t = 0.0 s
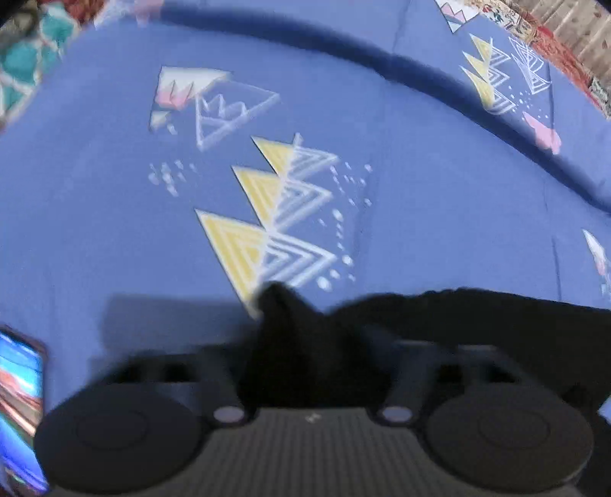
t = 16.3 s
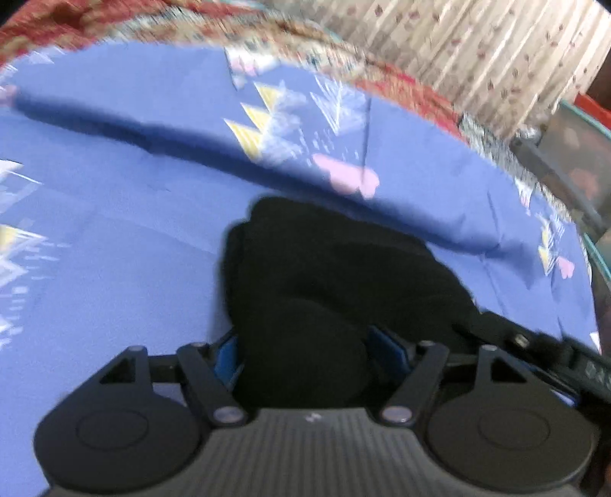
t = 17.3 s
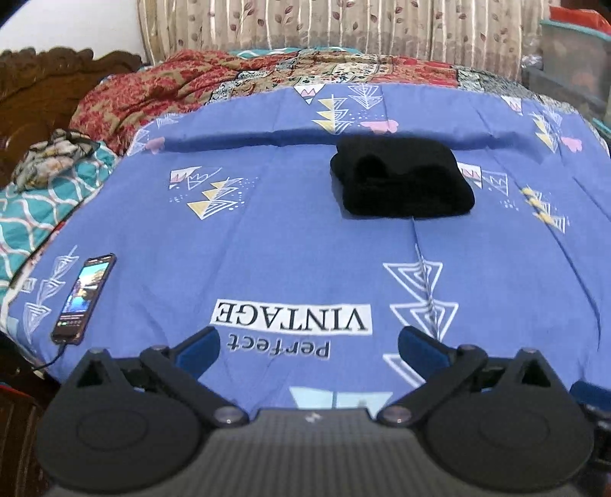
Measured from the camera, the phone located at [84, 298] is 24.7 centimetres away.
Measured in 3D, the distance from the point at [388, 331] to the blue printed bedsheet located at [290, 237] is 15.0 centimetres.
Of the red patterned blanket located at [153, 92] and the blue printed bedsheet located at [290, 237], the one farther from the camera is the red patterned blanket.
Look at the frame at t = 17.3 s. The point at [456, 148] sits 46.3 centimetres from the camera.
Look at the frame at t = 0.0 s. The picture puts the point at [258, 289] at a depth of 16.5 centimetres.
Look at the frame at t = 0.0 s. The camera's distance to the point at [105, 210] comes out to 16.1 centimetres.
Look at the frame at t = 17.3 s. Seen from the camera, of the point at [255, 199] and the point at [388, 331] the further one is the point at [255, 199].
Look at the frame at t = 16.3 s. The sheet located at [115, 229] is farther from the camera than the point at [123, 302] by 2.4 centimetres.
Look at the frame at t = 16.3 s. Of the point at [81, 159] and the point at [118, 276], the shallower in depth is the point at [118, 276].
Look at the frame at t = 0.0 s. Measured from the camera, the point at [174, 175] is 18.0 centimetres away.
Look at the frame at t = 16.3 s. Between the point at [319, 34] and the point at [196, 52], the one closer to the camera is the point at [196, 52].
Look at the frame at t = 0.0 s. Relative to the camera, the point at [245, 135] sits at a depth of 20.2 centimetres.
